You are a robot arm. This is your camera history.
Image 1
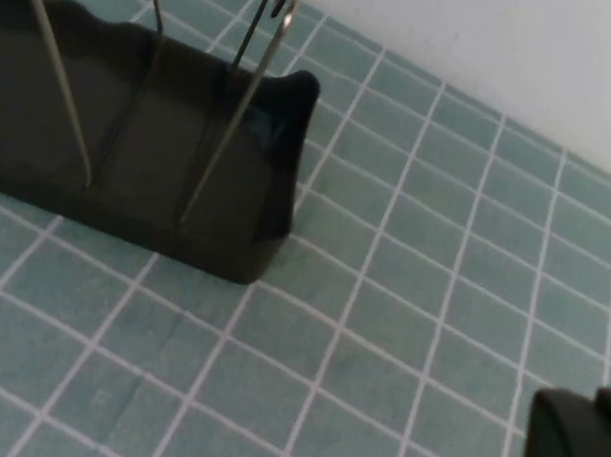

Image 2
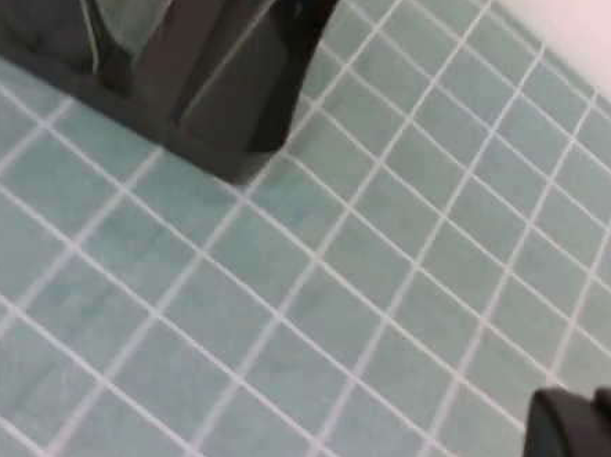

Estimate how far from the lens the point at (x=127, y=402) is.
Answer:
about 360 millimetres
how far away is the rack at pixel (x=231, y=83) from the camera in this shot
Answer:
about 449 millimetres
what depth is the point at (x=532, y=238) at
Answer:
about 510 millimetres
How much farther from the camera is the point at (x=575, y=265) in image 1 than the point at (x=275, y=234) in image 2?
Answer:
99 millimetres
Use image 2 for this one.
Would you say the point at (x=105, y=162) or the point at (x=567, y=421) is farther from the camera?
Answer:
the point at (x=105, y=162)
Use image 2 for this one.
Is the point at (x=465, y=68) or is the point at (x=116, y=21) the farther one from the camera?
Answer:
the point at (x=465, y=68)
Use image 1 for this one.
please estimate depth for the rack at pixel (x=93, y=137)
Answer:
about 433 millimetres
